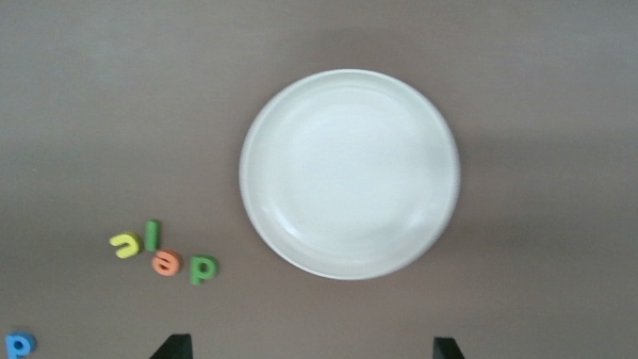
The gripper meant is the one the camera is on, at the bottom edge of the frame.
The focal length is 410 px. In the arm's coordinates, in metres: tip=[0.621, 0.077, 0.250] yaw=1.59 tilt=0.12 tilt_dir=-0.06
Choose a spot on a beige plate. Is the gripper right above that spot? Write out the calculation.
Beige plate: pixel (350, 175)
Spot straight below the gripper: (332, 197)
Offset right in the image ≈ 0.018 m
Offset up in the image ≈ 0.022 m
Image right, in the arm's axes = (cos(yaw), sin(yaw)) = (cos(1.59), sin(1.59)) = (-0.019, 1.000)
Image up, in the arm's axes = (-sin(yaw), cos(yaw)) = (-1.000, -0.019)
Move = offset right * image right + offset up * image up = 0.018 * (-0.019, 1.000) + 0.022 * (-1.000, -0.019) = (-0.022, 0.018) m
Target = tip + move = (0.621, 0.077) + (-0.022, 0.018) = (0.599, 0.095) m
Distance to move = sqrt((-0.022)^2 + 0.018^2) = 0.028 m
Lined up (within 0.02 m)? 0.028 >= 0.02, so no
